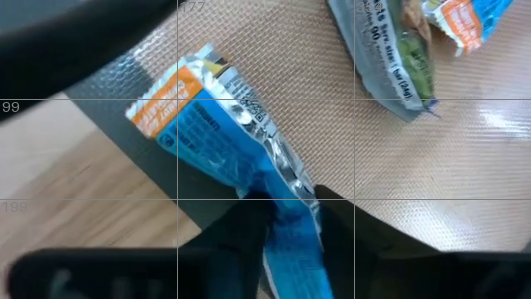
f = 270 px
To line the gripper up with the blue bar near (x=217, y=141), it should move 0.026 m to the left and 0.030 m up.
